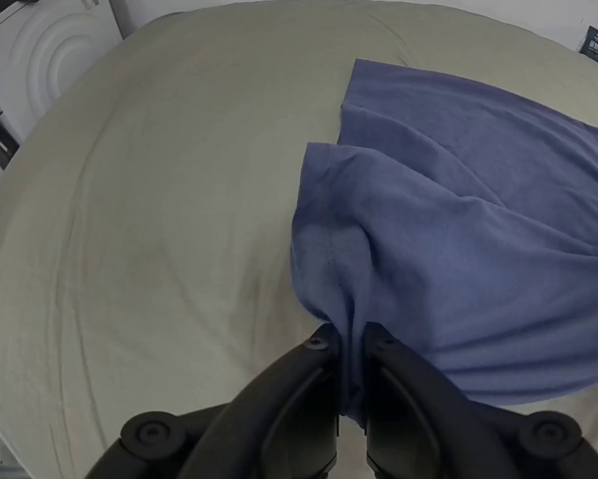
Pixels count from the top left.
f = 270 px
Compute the depth of point (528, 332) in camera coordinates. In centimetres, please.
Around 12.6 cm
Find the difference in distance from the camera, point (274, 148) versus point (209, 280). In centimetres, please.
Around 5.0 cm
Measured from the camera, is point (231, 114) farther than point (379, 263)?
Yes
What depth does the camera see point (494, 328) at? In centimetres, please.
Around 13.2 cm
Estimate the distance between the camera and point (464, 53). In centimetres, please.
Around 31.2 cm
